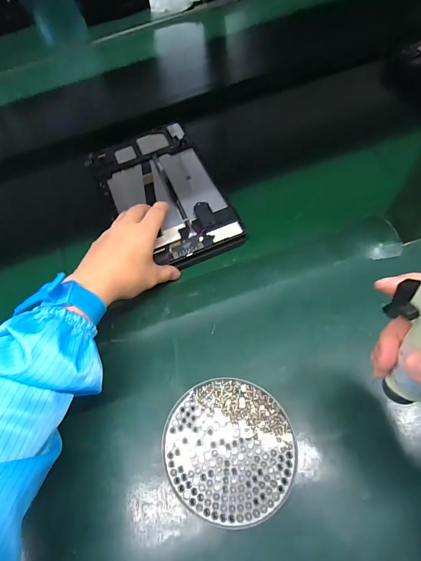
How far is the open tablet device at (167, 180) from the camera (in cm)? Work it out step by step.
Endpoints: (131, 138), (207, 259)
Real size ≈ 19.3 cm
Size in the image = √((207 - 131)² + (259 - 138)²) = 143 px
Focal length ≈ 340 px
Distance = focal length × real size / size in the image = 340 × 19.3 / 143 = 45.9 cm
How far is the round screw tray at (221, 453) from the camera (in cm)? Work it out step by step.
Endpoints: (229, 377), (229, 528)
Real size ≈ 13.3 cm
Size in the image = 528 - 377 = 151 px
Distance = focal length × real size / size in the image = 340 × 13.3 / 151 = 29.9 cm
